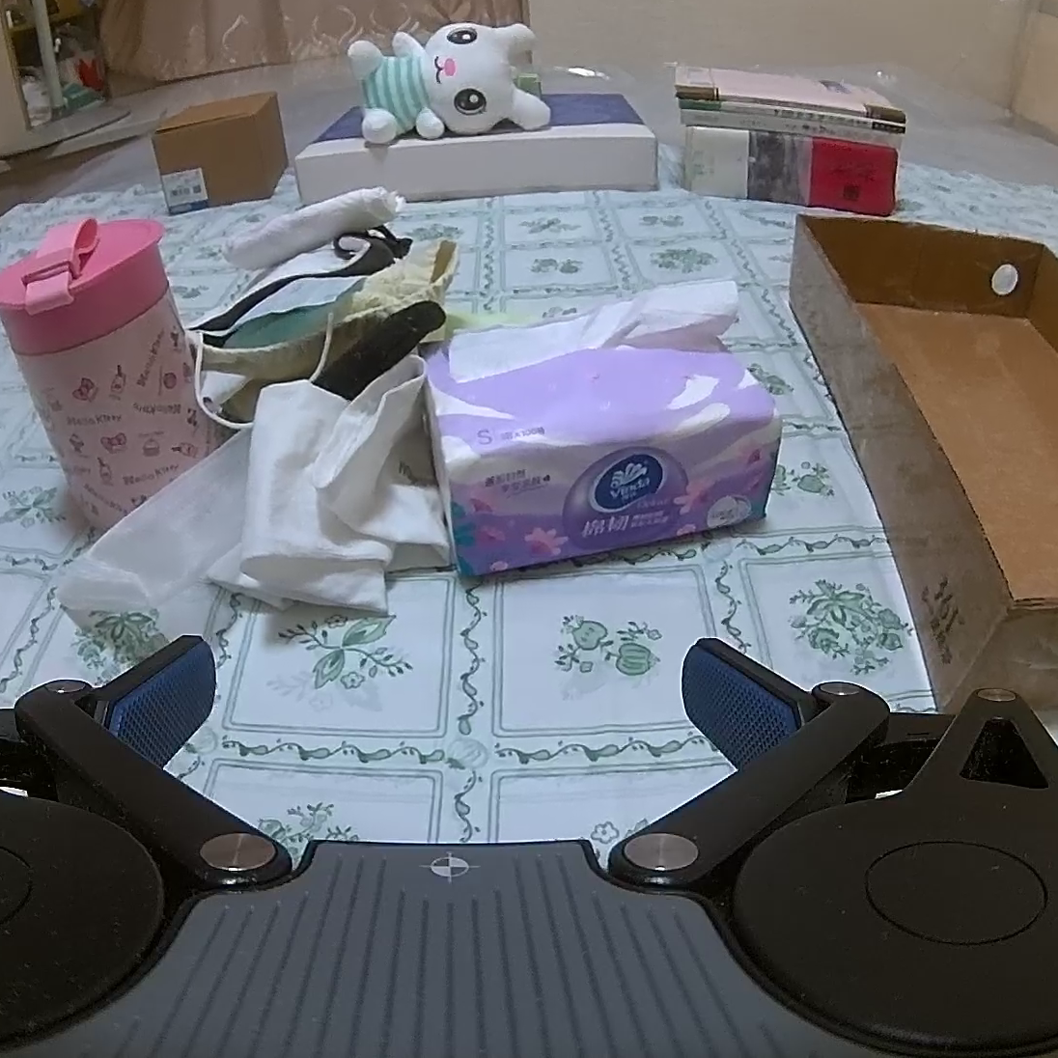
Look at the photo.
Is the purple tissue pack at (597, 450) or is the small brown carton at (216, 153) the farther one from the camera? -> the small brown carton
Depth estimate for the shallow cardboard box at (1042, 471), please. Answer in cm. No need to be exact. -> 29 cm
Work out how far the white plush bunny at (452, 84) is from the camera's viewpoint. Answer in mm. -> 614 mm
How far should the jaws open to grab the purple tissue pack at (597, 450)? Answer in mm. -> 79 mm
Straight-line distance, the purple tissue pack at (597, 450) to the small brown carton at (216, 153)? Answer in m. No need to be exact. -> 0.64 m
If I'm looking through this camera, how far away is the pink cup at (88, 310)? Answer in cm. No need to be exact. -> 27 cm
